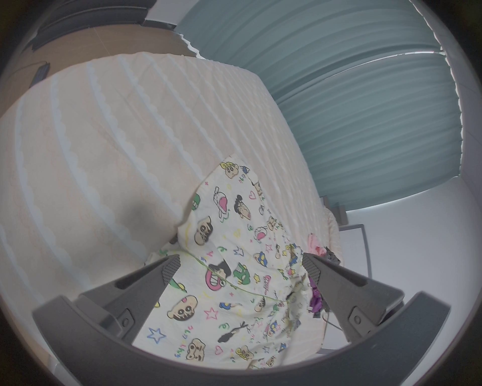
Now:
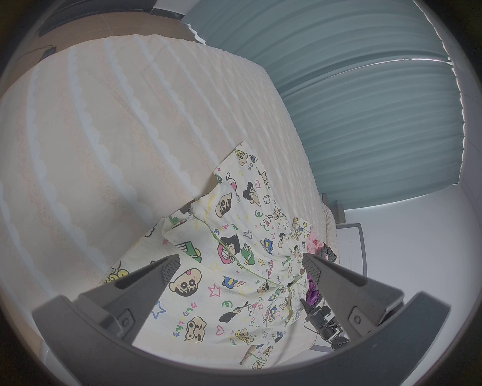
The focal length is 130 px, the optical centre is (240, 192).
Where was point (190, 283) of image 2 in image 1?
[187, 309]
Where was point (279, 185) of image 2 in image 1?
[276, 199]
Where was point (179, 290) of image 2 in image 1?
[176, 317]
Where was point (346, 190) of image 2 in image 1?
[347, 192]
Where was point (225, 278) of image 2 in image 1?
[222, 301]
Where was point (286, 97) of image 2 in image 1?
[281, 103]
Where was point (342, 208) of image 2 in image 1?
[344, 209]
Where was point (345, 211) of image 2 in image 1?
[347, 212]
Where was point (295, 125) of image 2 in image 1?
[293, 129]
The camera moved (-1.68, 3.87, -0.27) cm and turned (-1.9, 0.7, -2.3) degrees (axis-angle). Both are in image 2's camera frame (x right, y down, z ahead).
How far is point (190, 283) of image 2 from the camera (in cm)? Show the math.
In image 1: (187, 309)
Lens distortion: too large to triangulate
Depth by eye ≈ 15.4 cm
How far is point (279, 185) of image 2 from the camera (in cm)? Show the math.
In image 1: (276, 199)
Lens distortion: small
With the camera's turn undone = (276, 199) rotated by (1.9, -0.7, 2.3) degrees = (274, 196)
Shift in y = 196 - 185 = 11 px
Pixels from centre = 196 - 192 = 4 px
Depth = (focal length × move down - pixels from centre × move ahead) / shift = (130 × 3.87 - 4 × (-0.27)) / 11 = (503.1 - (-1.08)) / 11 = 504.18 / 11 = 45.8 cm
